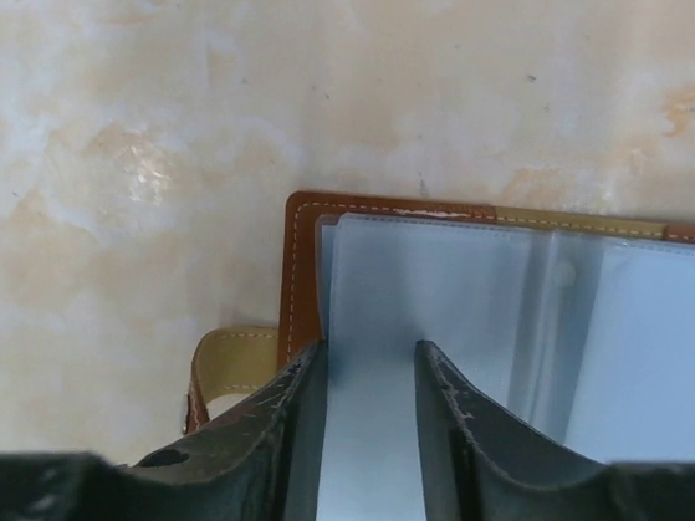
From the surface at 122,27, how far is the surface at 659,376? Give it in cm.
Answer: 17.7 cm
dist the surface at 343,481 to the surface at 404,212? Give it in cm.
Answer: 8.4 cm
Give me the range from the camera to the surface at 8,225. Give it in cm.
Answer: 16.4 cm
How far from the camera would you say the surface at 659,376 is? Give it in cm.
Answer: 14.5 cm
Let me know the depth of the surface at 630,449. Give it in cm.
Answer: 15.0 cm
